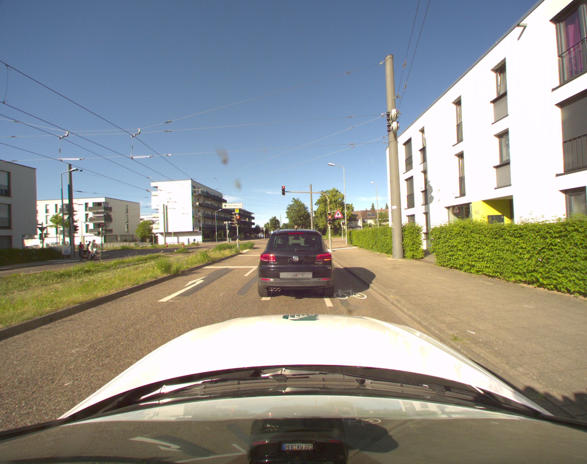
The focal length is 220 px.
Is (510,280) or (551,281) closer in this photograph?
(551,281)

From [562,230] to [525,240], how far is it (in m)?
0.75

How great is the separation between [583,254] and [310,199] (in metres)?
48.5

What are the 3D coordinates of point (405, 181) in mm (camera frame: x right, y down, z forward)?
(8644, -3863, 17611)

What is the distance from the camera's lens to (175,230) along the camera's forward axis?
56.9 metres

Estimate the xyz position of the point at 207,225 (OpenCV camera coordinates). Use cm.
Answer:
(-2680, -138, 6503)

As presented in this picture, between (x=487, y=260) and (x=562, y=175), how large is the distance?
4.32 meters

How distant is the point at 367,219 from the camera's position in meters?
71.9

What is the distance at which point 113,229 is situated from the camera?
61.5 meters

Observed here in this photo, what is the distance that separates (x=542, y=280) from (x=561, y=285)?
30cm

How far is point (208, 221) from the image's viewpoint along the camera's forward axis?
66.2 metres

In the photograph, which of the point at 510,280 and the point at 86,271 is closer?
the point at 510,280

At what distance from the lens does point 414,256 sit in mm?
10470

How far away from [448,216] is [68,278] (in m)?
18.9

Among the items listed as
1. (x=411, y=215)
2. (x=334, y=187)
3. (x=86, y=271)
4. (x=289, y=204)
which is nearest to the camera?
(x=86, y=271)

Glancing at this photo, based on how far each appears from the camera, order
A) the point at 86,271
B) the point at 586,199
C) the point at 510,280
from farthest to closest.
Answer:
the point at 86,271, the point at 586,199, the point at 510,280

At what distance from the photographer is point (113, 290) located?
563cm

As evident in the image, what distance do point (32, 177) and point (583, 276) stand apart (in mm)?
36839

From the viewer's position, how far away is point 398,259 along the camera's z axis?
10.4 metres

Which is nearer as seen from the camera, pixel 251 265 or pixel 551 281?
pixel 551 281

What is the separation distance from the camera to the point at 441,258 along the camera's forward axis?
8141mm

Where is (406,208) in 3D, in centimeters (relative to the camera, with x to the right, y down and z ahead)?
(861, -175, 1741)

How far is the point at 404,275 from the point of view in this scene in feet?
22.4
